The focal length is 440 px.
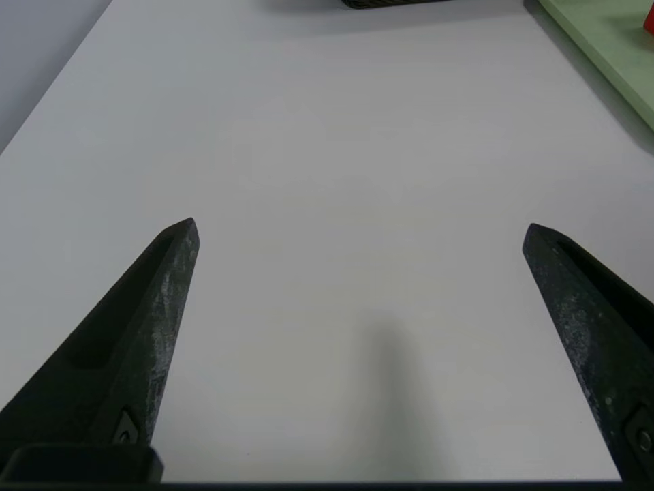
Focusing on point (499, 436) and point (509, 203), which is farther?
point (509, 203)

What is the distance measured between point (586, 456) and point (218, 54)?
14.99 inches

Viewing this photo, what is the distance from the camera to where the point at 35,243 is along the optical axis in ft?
0.805

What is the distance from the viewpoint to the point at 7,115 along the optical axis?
1.112 ft

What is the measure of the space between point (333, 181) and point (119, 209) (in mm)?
128

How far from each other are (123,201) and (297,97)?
0.143m

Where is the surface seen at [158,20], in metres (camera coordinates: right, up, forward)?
(-0.172, 0.229, 0.445)

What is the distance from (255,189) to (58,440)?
8.18 inches

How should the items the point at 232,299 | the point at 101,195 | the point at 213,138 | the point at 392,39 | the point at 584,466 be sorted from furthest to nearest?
the point at 392,39, the point at 213,138, the point at 101,195, the point at 232,299, the point at 584,466

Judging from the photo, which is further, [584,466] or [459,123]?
[459,123]

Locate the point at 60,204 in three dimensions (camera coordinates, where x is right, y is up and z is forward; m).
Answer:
(-0.163, 0.025, 0.267)

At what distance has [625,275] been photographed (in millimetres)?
200

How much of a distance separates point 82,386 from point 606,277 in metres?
0.104

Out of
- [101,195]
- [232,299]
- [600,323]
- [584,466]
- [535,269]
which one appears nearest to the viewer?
[600,323]

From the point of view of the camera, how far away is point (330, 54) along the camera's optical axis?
364 mm

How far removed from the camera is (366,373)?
7.05 inches

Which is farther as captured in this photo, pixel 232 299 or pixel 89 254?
pixel 89 254

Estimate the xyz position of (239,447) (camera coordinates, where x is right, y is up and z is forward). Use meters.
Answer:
(-0.033, -0.076, 0.164)

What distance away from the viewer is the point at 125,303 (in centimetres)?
8.8

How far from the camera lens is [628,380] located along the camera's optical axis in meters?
0.080

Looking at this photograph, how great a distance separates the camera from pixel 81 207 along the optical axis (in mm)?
264

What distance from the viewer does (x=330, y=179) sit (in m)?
0.260

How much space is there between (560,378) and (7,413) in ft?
0.581
